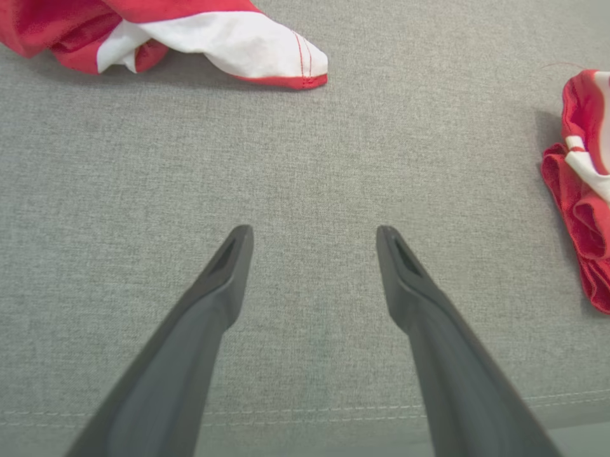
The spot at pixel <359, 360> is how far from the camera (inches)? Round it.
7 inches.
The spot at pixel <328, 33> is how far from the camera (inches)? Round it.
9 inches.
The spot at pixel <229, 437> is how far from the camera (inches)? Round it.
6 inches.
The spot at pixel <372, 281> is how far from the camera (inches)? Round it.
7 inches.
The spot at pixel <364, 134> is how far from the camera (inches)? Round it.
8 inches.
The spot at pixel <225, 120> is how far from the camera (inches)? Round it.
7 inches.
